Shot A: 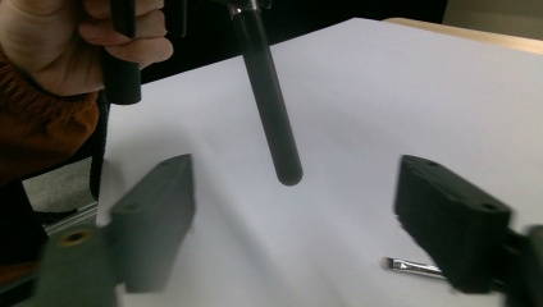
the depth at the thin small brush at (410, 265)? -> About 0.158 m.
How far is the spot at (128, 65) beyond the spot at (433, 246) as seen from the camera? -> About 0.110 m.
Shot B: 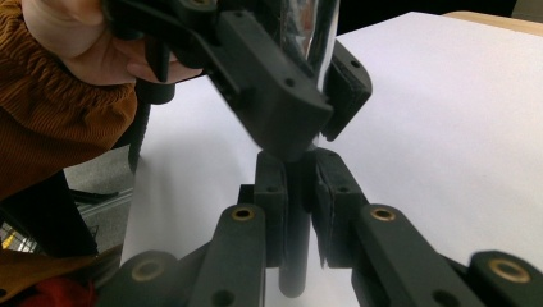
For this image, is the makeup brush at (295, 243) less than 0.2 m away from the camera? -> Yep.
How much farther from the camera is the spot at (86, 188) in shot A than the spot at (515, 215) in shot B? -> 1.198 m.
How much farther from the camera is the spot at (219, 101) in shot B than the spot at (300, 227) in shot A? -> 0.194 m.
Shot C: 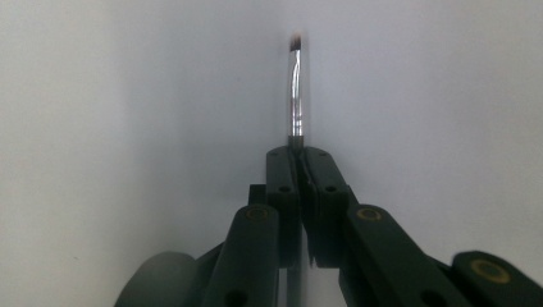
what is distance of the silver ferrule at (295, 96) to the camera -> About 0.106 m.
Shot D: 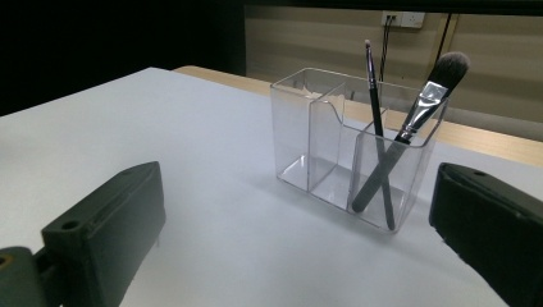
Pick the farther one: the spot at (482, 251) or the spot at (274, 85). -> The spot at (274, 85).
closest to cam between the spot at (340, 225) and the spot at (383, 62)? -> The spot at (340, 225).
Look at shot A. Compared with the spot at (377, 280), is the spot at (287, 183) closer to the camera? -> Yep.
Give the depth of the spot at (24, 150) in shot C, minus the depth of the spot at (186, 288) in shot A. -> -0.060 m.
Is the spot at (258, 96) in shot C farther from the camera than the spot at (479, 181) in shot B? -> Nope.
